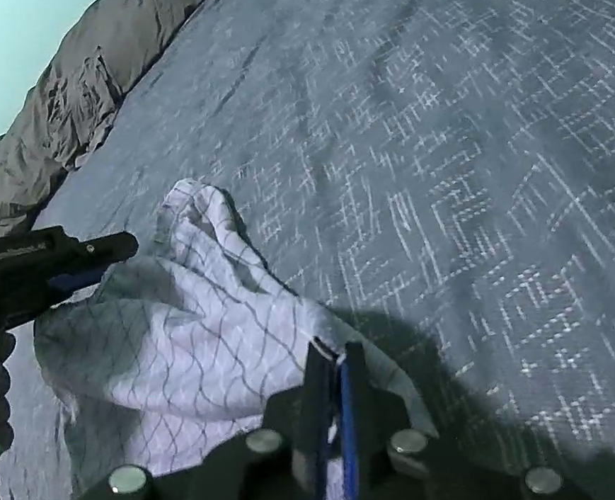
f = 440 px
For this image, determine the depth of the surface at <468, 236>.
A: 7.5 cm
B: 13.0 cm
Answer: B
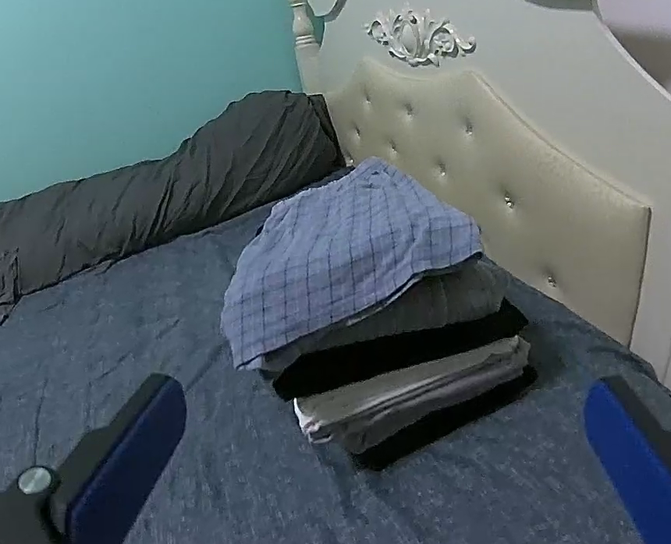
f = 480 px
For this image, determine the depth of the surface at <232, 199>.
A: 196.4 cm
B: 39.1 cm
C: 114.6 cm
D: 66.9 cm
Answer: C
